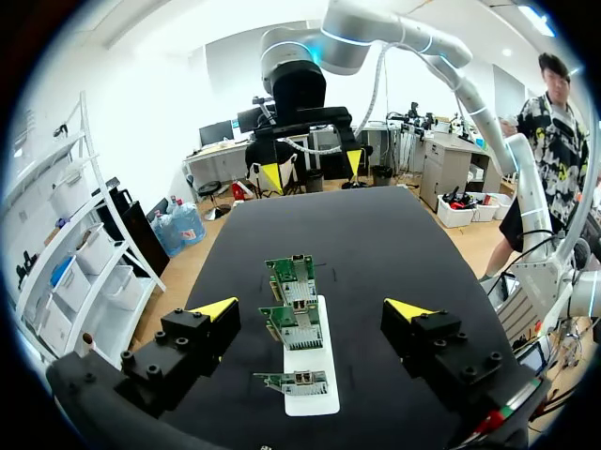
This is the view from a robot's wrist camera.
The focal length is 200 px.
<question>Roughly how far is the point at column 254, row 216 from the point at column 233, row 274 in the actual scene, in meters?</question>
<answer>0.259</answer>
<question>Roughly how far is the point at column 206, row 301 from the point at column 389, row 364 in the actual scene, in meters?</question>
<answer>0.392</answer>
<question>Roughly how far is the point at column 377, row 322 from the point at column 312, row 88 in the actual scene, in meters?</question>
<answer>0.381</answer>
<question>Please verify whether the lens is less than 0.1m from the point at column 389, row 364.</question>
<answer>No</answer>
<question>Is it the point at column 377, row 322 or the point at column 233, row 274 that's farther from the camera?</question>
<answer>point at column 233, row 274</answer>
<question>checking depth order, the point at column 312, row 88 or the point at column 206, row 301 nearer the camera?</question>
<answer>point at column 312, row 88</answer>
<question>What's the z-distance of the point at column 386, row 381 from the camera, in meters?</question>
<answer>0.222</answer>
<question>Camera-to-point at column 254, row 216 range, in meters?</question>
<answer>0.656</answer>
